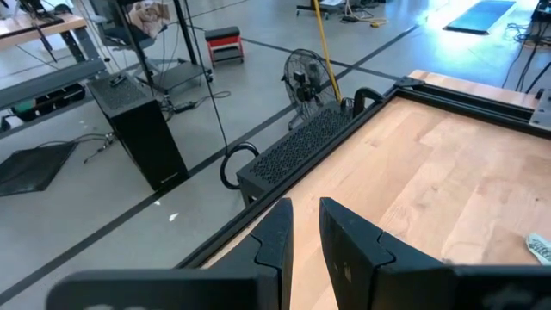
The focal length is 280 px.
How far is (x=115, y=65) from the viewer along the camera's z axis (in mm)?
3318

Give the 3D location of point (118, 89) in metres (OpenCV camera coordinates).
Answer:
(-0.945, -0.409, 1.641)

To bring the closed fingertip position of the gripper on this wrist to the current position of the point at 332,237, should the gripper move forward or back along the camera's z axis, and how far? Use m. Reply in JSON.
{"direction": "back", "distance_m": 0.022}

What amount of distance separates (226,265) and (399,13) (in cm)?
482.5

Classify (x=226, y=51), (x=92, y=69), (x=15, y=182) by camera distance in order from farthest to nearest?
(x=226, y=51) > (x=92, y=69) > (x=15, y=182)

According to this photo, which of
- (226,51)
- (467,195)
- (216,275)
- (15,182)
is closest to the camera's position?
(216,275)

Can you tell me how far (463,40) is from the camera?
121.82 inches

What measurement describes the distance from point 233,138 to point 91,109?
1632 millimetres

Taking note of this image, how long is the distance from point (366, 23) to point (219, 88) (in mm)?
2411

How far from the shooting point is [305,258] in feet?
1.38

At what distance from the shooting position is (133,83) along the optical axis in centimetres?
168.6

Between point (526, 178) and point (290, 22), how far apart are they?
13.895 feet

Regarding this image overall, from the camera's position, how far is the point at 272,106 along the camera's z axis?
245.5cm

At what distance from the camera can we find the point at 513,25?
3.22m

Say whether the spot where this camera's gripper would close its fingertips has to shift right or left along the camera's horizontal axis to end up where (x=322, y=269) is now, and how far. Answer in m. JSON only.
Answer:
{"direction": "right", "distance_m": 0.055}

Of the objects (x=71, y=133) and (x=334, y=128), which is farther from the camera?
(x=71, y=133)

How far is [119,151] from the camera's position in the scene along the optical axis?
2.16 meters

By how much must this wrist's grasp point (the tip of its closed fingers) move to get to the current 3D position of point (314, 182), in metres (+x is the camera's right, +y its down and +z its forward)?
(0.061, 0.027, 0.428)

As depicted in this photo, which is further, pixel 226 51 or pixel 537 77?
pixel 226 51

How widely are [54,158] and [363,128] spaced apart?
246.4cm

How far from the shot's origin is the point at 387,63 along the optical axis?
113.26 inches

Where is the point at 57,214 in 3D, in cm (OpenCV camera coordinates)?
(-136.6, 35.2, 170.8)

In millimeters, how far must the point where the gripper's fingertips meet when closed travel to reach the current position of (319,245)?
349

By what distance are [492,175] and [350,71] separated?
252.4 cm

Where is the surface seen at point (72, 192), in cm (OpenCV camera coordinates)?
(-137.7, 23.1, 185.3)

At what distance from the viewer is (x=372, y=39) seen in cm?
339.9

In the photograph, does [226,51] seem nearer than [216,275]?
No
